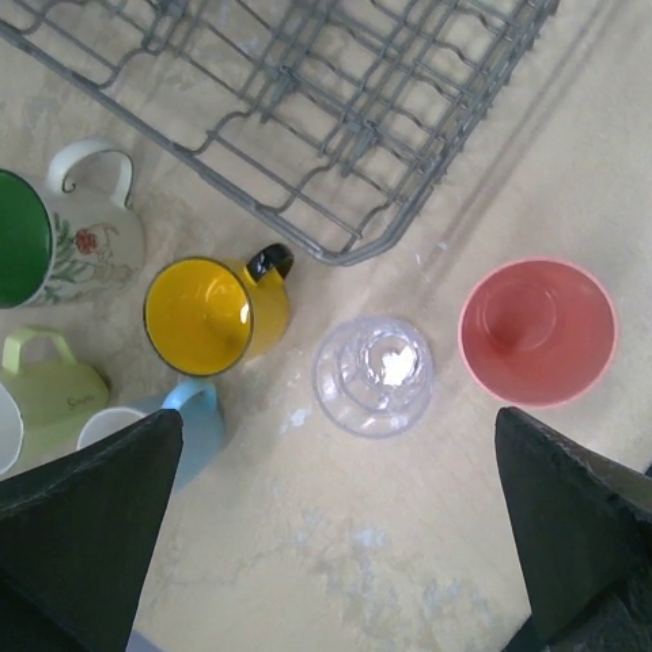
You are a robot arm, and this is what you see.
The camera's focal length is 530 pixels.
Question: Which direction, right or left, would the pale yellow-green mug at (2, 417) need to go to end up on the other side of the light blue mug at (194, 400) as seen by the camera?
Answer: Right

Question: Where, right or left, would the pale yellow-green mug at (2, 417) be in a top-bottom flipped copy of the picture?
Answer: Left

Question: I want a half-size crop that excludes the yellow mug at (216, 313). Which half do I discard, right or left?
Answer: Left

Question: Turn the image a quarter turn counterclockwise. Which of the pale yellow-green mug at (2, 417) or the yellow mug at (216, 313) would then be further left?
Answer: The yellow mug

